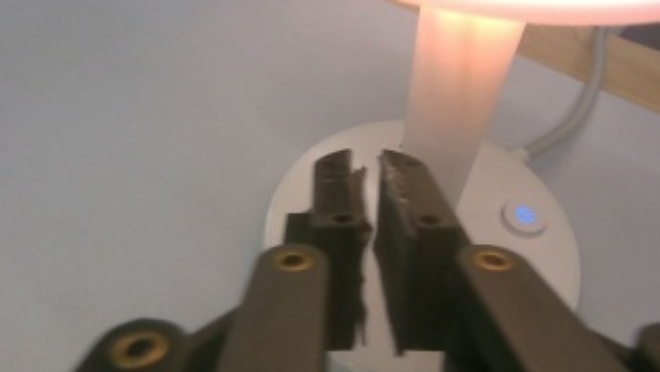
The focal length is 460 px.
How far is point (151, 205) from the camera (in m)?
0.212
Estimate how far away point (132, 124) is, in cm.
24.6
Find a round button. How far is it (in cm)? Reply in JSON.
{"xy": [523, 214], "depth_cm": 17.0}
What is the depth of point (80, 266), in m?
0.191
